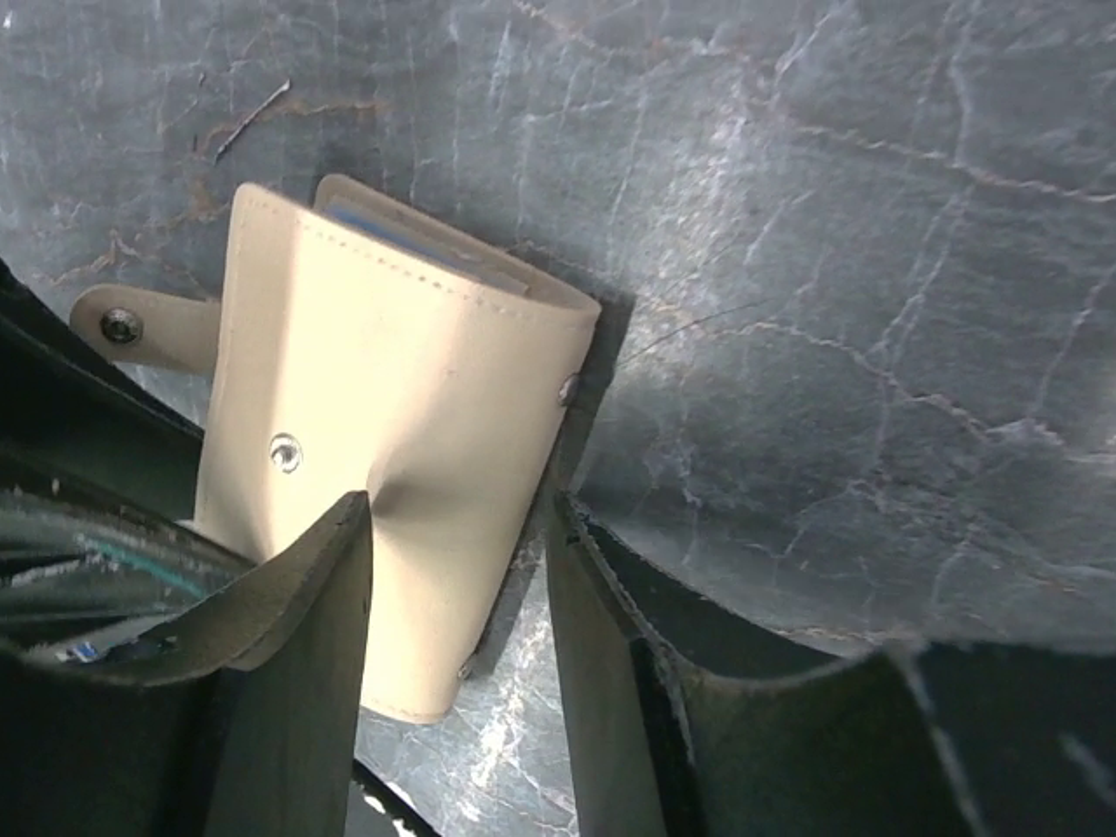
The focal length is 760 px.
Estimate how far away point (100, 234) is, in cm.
23.4
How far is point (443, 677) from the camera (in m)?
0.17
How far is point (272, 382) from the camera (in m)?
0.15
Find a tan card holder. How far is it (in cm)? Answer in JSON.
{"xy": [407, 344], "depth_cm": 13.7}
